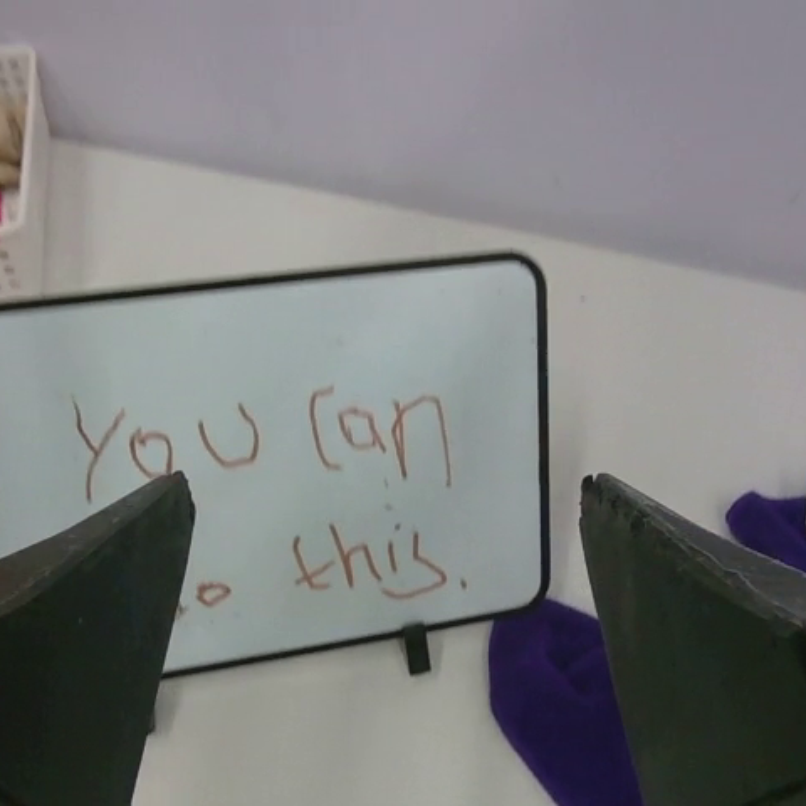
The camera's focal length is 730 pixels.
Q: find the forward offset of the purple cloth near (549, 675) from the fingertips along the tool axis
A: about 5.7 cm
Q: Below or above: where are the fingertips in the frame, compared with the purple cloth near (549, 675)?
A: above
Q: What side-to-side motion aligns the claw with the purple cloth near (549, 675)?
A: 9.0 cm to the right
